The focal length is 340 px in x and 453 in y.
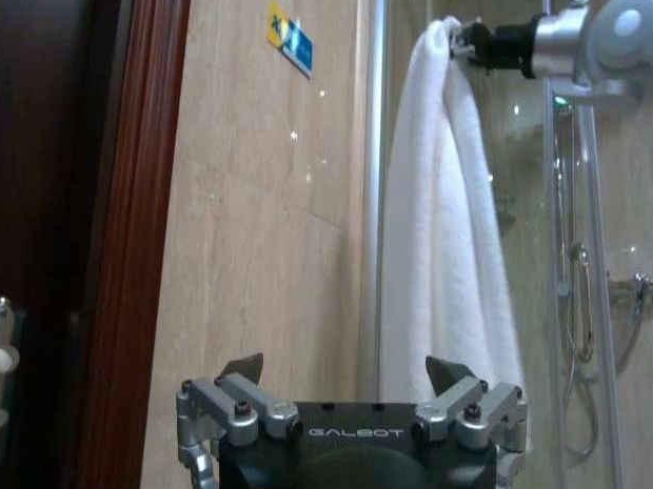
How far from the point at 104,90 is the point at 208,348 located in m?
0.285

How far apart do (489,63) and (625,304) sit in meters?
1.067

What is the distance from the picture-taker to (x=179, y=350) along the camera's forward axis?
45.9cm

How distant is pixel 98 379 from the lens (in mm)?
371

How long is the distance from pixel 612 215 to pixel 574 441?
96.7 cm

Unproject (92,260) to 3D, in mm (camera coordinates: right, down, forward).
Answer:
(-268, 13, 394)

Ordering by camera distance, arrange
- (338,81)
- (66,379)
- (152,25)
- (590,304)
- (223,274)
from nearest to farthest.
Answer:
1. (66,379)
2. (152,25)
3. (223,274)
4. (590,304)
5. (338,81)

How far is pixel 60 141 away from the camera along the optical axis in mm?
444

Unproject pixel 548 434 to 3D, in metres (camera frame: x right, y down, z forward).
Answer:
(0.391, 0.251, 0.589)

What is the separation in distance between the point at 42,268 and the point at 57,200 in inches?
2.63

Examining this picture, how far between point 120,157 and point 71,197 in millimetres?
97

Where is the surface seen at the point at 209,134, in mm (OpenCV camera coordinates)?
(-172, -124, 511)

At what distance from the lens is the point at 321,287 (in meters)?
0.701

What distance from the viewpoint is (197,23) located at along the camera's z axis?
0.504 m

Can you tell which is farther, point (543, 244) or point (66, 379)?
point (543, 244)

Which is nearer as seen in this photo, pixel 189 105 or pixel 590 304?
pixel 189 105

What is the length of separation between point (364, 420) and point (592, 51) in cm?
52.7

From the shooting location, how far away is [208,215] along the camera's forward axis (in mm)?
502

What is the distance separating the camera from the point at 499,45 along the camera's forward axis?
20.66 inches

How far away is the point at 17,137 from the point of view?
414 mm

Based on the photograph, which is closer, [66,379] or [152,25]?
[66,379]

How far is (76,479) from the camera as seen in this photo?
357 millimetres

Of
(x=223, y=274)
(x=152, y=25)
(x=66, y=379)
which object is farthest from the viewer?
(x=223, y=274)
